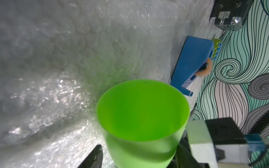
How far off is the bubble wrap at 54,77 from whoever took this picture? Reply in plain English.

Close to 80 millimetres.

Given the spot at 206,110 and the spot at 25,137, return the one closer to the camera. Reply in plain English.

The spot at 25,137, I think.

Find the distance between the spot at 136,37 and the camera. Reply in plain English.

Estimated at 122 millimetres.

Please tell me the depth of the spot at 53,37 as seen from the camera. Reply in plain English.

Maybe 73 millimetres.

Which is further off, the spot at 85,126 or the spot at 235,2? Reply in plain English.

The spot at 235,2 is the more distant one.

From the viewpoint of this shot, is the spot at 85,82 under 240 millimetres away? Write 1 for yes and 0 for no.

1

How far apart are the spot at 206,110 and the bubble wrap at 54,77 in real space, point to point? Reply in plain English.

753 millimetres or so.

